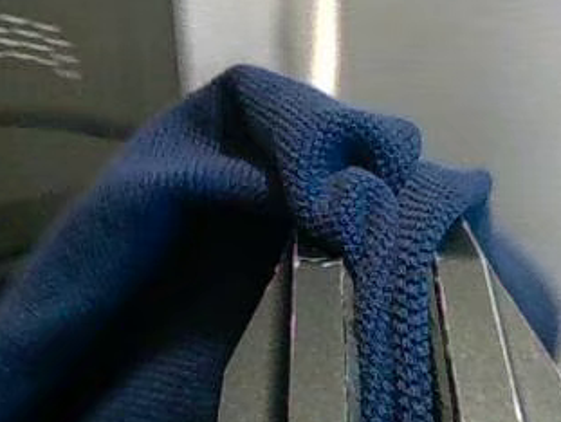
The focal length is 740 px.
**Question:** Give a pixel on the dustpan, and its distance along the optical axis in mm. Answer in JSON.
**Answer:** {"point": null, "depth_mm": null}

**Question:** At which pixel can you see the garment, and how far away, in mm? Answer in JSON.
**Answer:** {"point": [386, 219], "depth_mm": 84}

